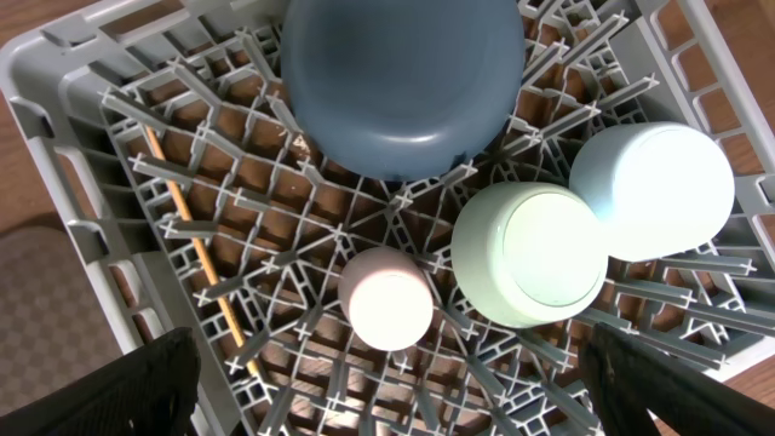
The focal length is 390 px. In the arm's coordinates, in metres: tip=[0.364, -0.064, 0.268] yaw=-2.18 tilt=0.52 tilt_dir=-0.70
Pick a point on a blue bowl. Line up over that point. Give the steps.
Blue bowl: at (402, 67)
Spot straight below the gripper: (372, 291)
Offset right in the picture ≈ 0.020 m
Offset up in the picture ≈ 0.158 m
Picture right, in the arm's axes = (cos(yaw), sin(yaw)) = (cos(-2.18), sin(-2.18)) = (-0.572, -0.820)
Picture up, in the arm's axes = (-sin(yaw), cos(yaw)) = (0.820, -0.572)
Move = offset right * picture right + offset up * picture up = 0.020 * (-0.572, -0.820) + 0.158 * (0.820, -0.572) = (0.118, -0.107) m
New position = tip + move = (0.364, -0.064) + (0.118, -0.107) = (0.482, -0.171) m
Length of the move = sqrt(0.118^2 + (-0.107)^2) = 0.159 m
Lined up before the move (within 0.02 m)? 0.159 >= 0.02, so no
